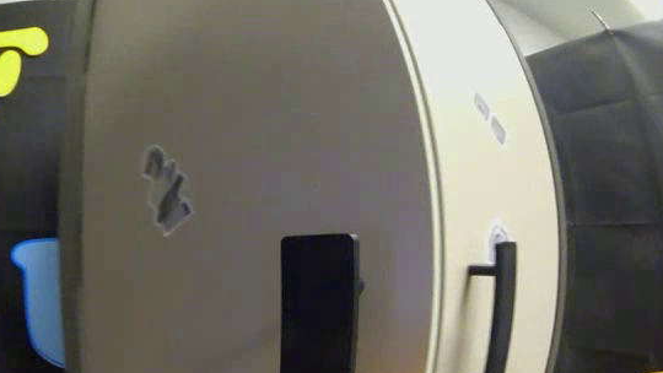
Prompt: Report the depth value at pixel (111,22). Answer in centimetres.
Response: 32.8 centimetres

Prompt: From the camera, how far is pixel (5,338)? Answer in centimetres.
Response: 55.6 centimetres

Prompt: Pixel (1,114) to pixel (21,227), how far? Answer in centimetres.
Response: 33.8 centimetres

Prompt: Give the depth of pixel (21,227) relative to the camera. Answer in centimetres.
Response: 64.6 centimetres

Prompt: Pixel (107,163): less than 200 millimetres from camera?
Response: no

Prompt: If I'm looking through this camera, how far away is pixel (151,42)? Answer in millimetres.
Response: 304 millimetres

